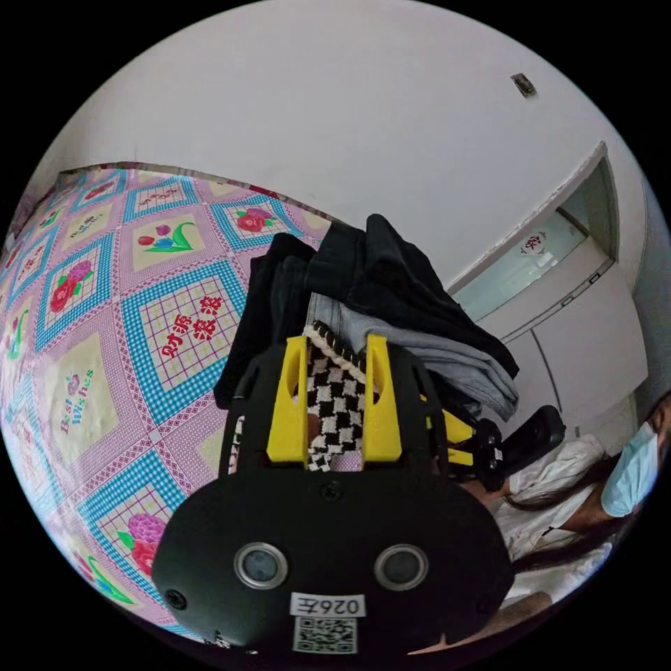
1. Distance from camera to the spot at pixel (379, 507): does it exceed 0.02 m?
Yes
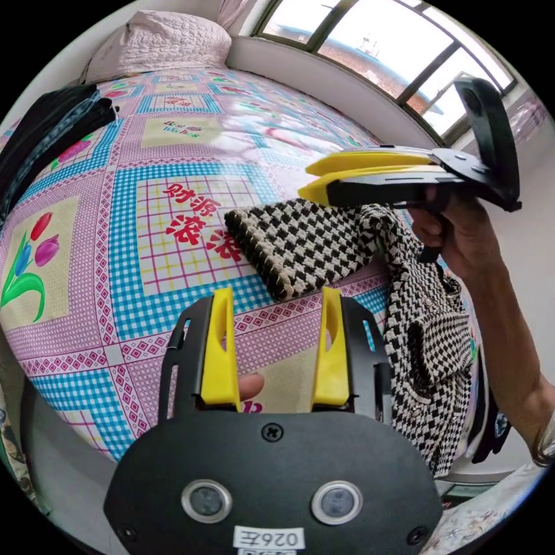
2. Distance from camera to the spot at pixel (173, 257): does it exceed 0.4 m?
No
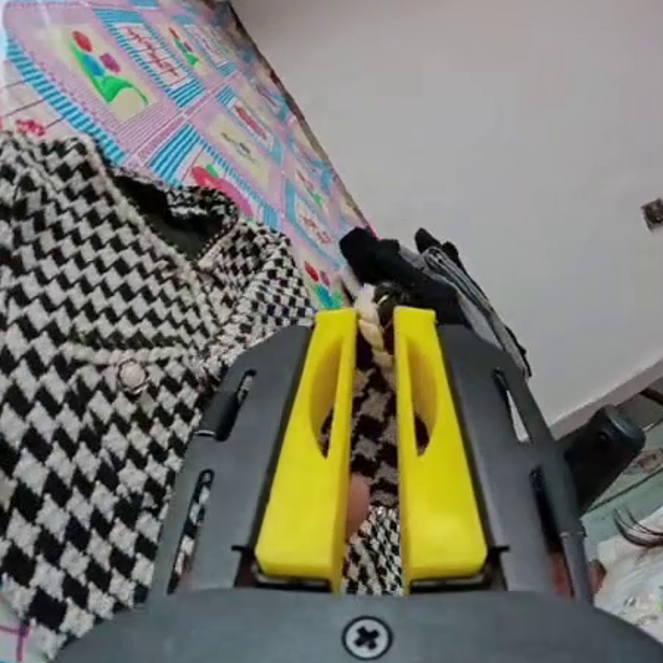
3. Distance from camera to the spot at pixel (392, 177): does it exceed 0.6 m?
Yes
